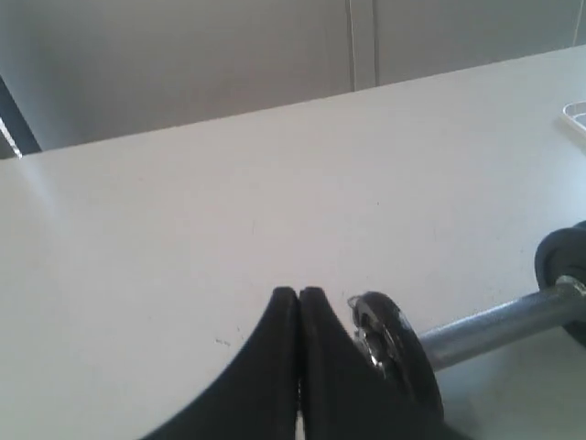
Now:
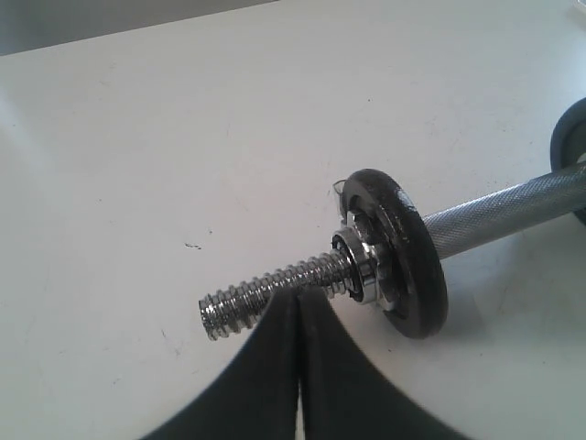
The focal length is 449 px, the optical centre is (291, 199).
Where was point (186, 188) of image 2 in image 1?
[217, 285]
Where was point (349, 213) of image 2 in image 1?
[361, 329]
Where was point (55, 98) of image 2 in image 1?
[102, 192]
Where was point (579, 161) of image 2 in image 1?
[557, 283]
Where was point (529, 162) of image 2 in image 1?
[520, 270]
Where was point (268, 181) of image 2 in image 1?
[289, 280]
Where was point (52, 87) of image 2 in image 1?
[99, 181]
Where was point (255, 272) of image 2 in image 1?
hidden
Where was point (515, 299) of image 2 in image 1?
[506, 405]
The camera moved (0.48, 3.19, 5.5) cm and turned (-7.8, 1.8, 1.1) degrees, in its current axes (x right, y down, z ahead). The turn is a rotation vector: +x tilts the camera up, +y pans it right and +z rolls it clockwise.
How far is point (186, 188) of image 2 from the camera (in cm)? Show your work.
Same point in image 1: (217, 285)
Lens distortion: small
With the camera's turn undone = (217, 285) rotated by (7.8, -1.8, -1.1) degrees = (205, 225)
Parallax in y = 225 − 188 = 37 px
Pixels from centre = 225 − 199 = 26 px
Depth = (focal length × move down − pixels from centre × move ahead) / parallax = (449 × 3.19 − 26 × 5.5) / 37 = (1432.31 − 143) / 37 = 1289.31 / 37 = 34.8 cm
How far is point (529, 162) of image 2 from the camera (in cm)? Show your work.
Same point in image 1: (520, 270)
Lens distortion: small
With the camera's turn undone = (520, 270) rotated by (7.8, -1.8, -1.1) degrees = (501, 204)
Parallax in y = 204 − 162 = 42 px
Pixels from centre = 204 − 199 = 5 px
Depth = (focal length × move down − pixels from centre × move ahead) / parallax = (449 × 3.19 − 5 × 5.5) / 42 = (1432.31 − 27.5) / 42 = 1404.81 / 42 = 33.4 cm
